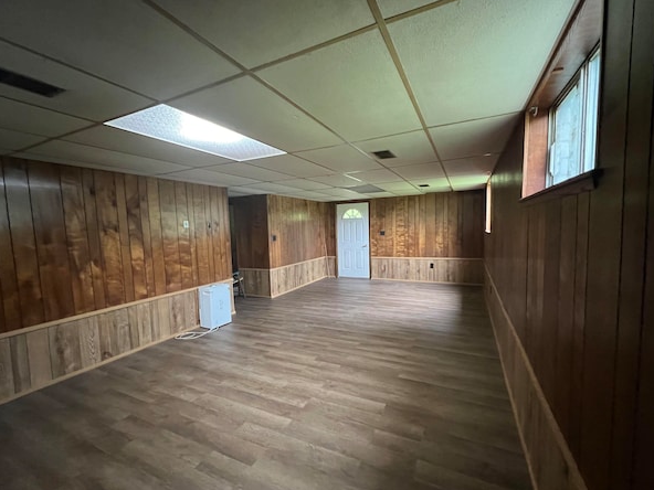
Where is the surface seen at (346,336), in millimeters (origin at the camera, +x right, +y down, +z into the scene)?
(274, 1287, 3765)

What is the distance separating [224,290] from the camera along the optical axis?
4.52 m

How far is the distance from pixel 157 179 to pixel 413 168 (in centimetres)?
357

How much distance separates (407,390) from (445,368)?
0.63 meters

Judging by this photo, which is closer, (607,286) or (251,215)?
(607,286)

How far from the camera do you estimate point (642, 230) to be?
0.63 metres

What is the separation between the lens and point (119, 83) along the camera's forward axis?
137 cm

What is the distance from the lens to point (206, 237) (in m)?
4.54

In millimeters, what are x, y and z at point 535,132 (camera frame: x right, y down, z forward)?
(1403, -753, 1793)

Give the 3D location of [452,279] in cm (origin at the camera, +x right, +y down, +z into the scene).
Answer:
(326, 91, 693)

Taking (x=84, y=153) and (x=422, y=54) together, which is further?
(x=84, y=153)

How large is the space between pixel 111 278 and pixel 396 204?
20.9 ft

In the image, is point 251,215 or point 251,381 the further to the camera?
point 251,215

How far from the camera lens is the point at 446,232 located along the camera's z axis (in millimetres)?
6943

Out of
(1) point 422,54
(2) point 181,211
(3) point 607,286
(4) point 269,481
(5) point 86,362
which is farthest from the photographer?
(2) point 181,211

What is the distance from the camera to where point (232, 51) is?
1160 mm

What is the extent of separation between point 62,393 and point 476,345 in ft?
14.8

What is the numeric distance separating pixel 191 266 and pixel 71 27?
374cm

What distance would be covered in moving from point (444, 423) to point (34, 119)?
3.54 metres

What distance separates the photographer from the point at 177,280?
13.5 feet

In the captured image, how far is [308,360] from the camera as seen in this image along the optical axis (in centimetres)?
310

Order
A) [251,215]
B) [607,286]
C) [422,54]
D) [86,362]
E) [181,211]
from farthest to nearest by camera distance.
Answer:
[251,215] → [181,211] → [86,362] → [422,54] → [607,286]

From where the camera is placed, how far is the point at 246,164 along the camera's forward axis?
3.16 metres
